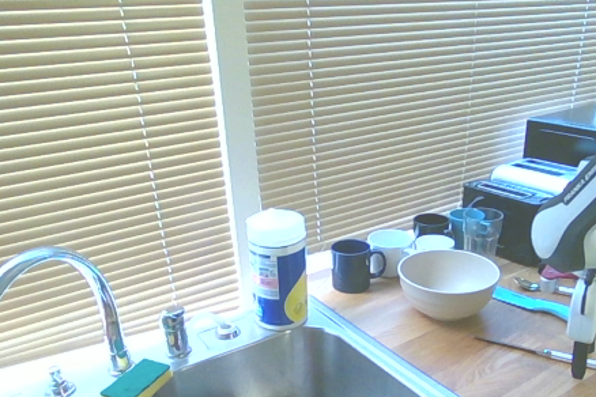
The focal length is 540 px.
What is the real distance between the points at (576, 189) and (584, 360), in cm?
33.4
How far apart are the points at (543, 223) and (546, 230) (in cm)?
1.1
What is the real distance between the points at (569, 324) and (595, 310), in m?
0.040
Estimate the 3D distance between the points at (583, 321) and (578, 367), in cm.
12.0
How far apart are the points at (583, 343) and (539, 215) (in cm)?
24.4
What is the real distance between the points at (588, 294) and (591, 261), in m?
0.102
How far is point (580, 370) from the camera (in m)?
0.841
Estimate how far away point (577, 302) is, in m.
0.760
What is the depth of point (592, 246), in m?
0.660
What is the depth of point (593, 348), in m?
0.907
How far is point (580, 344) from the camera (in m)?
0.816
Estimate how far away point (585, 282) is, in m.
0.751
